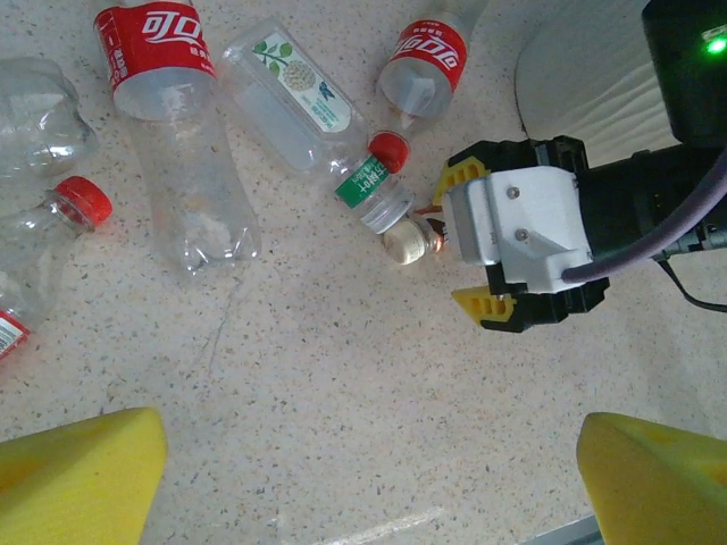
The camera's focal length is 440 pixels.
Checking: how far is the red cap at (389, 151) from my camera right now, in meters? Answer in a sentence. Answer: The red cap at (389, 151) lies at roughly 0.332 meters from the camera.
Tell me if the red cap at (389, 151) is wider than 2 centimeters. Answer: Yep.
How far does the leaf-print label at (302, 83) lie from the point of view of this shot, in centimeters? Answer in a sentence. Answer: Seen from the camera, the leaf-print label at (302, 83) lies at a depth of 29.2 centimeters.
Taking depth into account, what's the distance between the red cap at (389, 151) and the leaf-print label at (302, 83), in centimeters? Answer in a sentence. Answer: distance from the red cap at (389, 151) to the leaf-print label at (302, 83) is roughly 8.0 centimeters
